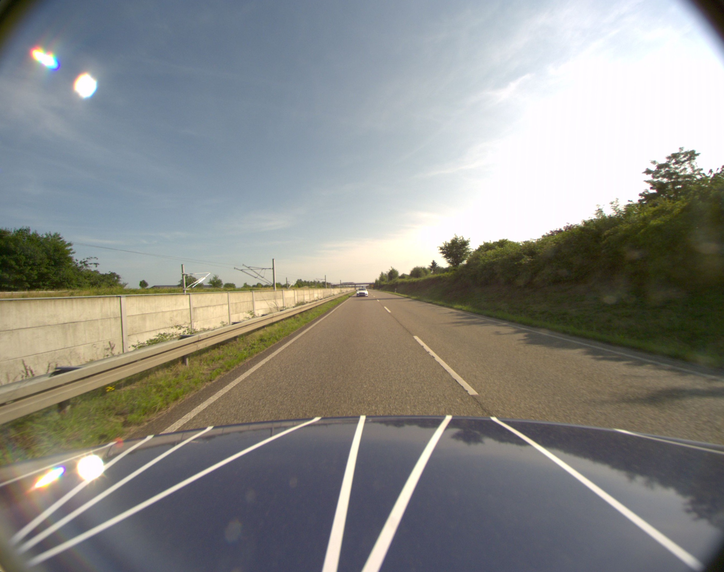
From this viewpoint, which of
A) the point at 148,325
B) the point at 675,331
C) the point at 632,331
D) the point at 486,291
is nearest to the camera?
the point at 675,331

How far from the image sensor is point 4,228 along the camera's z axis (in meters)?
37.8

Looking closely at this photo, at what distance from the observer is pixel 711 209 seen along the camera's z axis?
8091 millimetres

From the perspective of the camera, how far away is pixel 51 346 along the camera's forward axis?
9.86 meters

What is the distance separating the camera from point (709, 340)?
5.95 meters

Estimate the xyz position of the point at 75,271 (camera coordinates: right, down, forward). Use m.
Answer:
(-51.13, -3.10, 45.14)

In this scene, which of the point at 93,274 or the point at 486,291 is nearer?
the point at 486,291

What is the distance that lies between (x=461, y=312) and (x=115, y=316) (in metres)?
17.3

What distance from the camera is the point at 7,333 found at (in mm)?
8693

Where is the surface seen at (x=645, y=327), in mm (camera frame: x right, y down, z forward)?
(8223, 1113, 7408)

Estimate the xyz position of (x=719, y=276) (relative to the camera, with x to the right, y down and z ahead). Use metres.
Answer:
(11.40, -0.38, 8.13)

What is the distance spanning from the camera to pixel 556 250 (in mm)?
15621

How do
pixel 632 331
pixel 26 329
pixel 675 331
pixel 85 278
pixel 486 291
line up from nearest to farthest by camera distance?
pixel 675 331, pixel 632 331, pixel 26 329, pixel 486 291, pixel 85 278

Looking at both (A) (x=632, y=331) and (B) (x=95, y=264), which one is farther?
(B) (x=95, y=264)

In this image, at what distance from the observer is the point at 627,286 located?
10321 millimetres

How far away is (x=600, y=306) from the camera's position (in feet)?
31.7

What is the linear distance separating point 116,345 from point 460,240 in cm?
3526

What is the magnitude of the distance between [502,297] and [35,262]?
201ft

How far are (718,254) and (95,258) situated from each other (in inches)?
2875

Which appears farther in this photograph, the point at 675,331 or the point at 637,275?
the point at 637,275

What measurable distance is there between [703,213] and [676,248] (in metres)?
1.96

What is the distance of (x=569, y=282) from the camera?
1408 cm

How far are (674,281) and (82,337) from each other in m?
23.5
